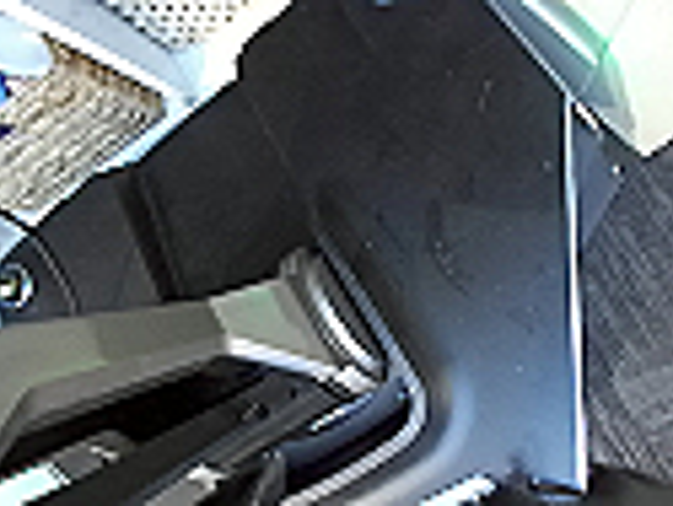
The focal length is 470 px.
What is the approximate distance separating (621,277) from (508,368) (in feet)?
1.116

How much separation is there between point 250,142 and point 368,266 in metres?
0.210

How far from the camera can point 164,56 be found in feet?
2.263

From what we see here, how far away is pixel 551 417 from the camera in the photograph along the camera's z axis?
34.2 centimetres

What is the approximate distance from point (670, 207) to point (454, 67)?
1.246 feet

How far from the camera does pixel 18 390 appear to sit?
0.154 m

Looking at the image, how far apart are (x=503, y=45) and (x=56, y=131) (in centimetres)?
57.2

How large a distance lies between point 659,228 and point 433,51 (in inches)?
15.60

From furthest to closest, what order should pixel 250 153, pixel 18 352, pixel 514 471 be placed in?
pixel 250 153, pixel 514 471, pixel 18 352

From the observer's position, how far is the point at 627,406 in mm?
584

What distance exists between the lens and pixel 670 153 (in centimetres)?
58.2

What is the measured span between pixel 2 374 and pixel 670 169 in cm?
69.8

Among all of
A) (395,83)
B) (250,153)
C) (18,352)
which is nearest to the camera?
(18,352)

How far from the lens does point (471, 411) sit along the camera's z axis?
14.30 inches

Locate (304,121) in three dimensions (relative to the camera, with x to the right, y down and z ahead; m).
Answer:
(-0.031, -0.127, 0.456)

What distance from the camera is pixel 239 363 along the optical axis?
0.897 ft

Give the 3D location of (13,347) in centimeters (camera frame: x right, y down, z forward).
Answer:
(-10.8, 3.2, 16.1)

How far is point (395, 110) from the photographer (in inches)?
16.57

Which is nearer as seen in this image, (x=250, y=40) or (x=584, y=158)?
(x=584, y=158)

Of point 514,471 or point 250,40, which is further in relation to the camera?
point 250,40

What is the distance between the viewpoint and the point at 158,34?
2.248 ft

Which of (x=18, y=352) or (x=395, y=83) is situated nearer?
(x=18, y=352)

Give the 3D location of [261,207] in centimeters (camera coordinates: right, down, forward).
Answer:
(-7.8, -4.8, 49.4)
